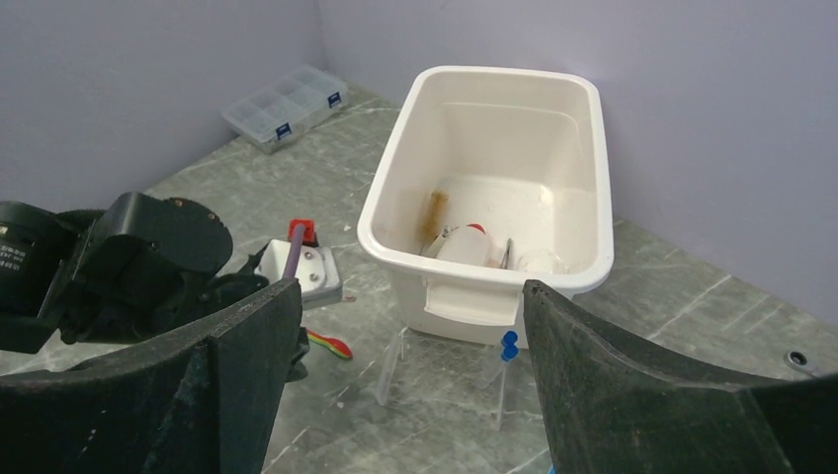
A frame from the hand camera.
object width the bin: 23.2 centimeters
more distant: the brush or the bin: The brush
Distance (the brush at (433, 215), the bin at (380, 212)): 17.1 centimeters
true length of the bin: 34.9 centimeters
